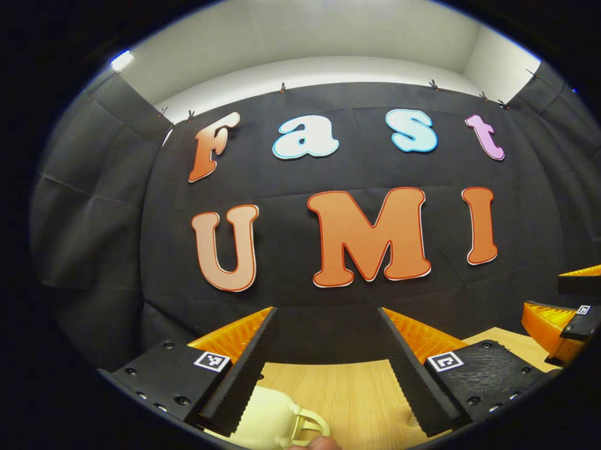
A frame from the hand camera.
camera depth of the spot at <320, 211>:
0.602 metres
the spot at <250, 305> depth value:
0.620 metres
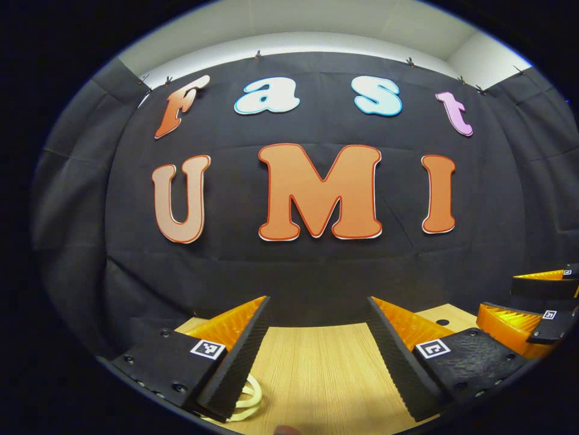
camera depth of the spot at <401, 246>:
0.567 metres
the spot at <346, 89> depth value:
0.545 metres
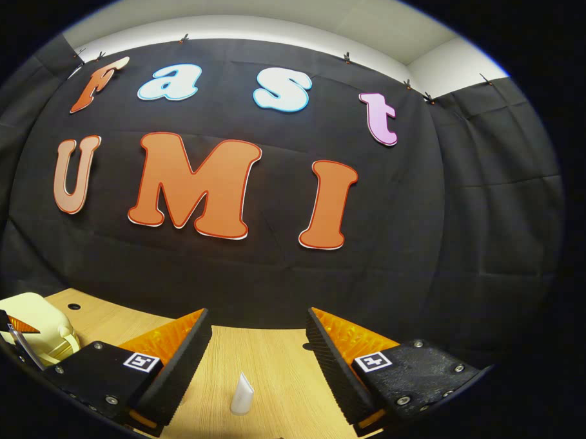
camera depth of the spot at <348, 274>:
0.672 metres
the spot at <259, 69> depth value:
0.525 metres
